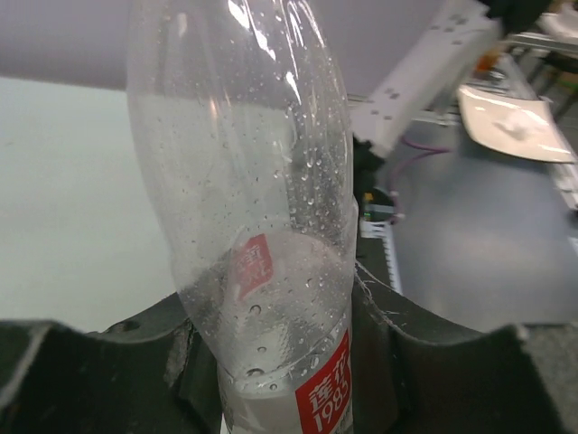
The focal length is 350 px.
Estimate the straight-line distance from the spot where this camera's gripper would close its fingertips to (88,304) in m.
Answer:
0.396

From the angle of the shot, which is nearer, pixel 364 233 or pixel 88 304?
pixel 88 304

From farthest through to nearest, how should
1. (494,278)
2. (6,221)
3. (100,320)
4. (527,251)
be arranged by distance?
(527,251) > (494,278) > (6,221) > (100,320)

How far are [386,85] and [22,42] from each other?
0.706 metres

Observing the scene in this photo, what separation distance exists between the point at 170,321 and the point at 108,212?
0.522 metres

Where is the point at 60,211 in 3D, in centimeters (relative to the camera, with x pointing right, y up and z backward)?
(-33.9, 1.3, -51.0)

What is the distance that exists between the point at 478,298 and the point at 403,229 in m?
0.149

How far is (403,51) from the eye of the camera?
69.4 centimetres

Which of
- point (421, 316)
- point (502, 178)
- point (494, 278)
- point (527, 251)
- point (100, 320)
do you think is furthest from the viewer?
point (502, 178)

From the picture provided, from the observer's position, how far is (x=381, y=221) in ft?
1.875

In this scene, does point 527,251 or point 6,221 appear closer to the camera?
point 6,221

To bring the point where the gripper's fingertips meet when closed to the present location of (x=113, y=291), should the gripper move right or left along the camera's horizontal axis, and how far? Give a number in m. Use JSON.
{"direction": "left", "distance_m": 0.229}

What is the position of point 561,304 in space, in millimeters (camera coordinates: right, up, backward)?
(409, -128, -531)

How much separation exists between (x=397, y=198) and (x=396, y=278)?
6.33 inches

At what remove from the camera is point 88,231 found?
49.8cm

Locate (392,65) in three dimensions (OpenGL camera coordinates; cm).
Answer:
(20.5, 31.5, -71.7)

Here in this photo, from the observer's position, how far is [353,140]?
45.6cm

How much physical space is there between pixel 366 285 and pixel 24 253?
54.0 centimetres

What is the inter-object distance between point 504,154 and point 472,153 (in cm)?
7.4

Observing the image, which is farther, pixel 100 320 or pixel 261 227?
pixel 100 320

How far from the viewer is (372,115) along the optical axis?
1.451ft

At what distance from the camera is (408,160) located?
67.6 cm

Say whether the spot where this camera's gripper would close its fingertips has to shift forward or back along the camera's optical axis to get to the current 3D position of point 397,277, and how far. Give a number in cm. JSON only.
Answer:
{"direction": "forward", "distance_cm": 36.9}

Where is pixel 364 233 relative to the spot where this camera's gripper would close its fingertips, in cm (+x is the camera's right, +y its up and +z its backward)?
(11.5, -0.4, -40.4)

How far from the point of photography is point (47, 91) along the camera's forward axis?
0.654m

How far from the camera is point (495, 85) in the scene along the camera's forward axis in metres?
0.881

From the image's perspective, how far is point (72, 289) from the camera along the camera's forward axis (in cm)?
44.6
